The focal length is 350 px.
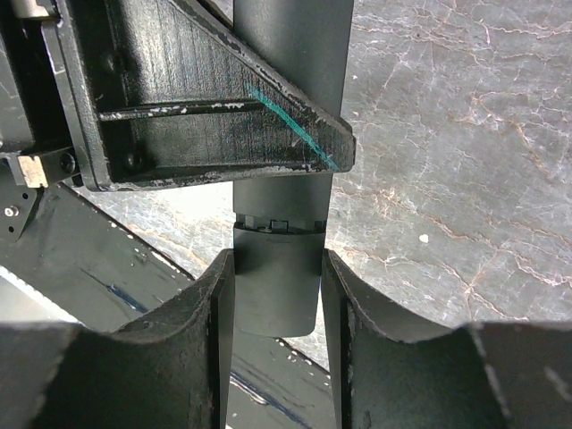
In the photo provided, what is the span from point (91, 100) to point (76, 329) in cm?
8.5

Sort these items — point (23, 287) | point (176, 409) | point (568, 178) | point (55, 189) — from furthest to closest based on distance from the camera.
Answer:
1. point (23, 287)
2. point (55, 189)
3. point (568, 178)
4. point (176, 409)

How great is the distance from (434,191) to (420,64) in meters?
0.09

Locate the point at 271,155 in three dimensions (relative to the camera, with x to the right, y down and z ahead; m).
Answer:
(-0.004, -0.020, 0.117)

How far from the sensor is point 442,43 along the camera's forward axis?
0.801ft

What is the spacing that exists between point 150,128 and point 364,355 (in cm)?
9.6

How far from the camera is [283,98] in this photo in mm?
109

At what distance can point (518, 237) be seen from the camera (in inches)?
10.43

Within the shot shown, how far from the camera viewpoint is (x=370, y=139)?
0.878 ft

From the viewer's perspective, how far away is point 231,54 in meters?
0.10

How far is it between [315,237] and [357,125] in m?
0.15

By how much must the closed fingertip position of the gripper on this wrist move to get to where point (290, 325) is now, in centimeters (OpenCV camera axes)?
(0.5, 3.0, 0.3)

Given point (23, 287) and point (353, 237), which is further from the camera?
point (23, 287)

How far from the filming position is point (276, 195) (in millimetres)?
130

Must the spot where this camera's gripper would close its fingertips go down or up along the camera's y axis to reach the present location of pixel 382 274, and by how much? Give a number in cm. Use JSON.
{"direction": "down", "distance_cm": 3.1}

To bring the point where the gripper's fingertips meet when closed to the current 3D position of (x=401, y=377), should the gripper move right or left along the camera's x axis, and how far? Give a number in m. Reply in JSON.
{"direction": "right", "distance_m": 0.020}

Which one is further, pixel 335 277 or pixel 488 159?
pixel 488 159

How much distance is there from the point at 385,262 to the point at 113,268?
252 millimetres

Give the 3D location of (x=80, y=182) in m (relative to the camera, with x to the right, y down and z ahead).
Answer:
(-0.068, -0.011, 0.117)

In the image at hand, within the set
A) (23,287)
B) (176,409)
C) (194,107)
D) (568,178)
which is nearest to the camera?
(176,409)

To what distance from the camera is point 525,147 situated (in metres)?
0.25

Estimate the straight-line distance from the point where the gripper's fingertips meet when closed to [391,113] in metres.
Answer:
0.17

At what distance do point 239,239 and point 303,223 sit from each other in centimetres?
2.7

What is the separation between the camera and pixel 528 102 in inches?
9.58

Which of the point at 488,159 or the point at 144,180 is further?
the point at 488,159

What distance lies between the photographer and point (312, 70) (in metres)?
0.11

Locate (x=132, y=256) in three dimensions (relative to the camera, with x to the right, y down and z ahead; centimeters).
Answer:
(-14.2, 3.9, 32.7)
